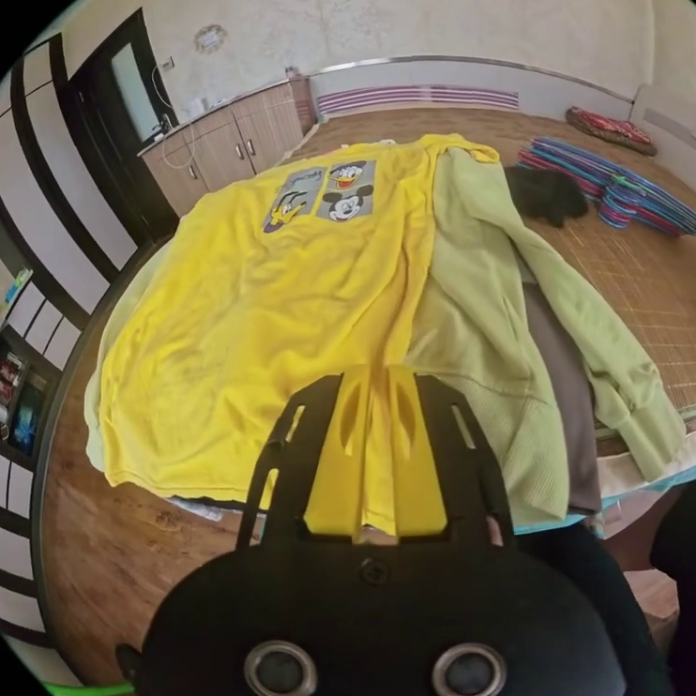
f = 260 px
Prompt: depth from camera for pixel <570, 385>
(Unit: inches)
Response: 6.9in.

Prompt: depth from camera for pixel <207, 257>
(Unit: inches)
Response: 14.6in.

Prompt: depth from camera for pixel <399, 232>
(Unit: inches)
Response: 12.2in.

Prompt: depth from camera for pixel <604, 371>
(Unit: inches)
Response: 6.6in.

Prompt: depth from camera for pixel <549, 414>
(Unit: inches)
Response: 5.7in.

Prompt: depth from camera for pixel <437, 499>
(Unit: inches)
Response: 2.4in.

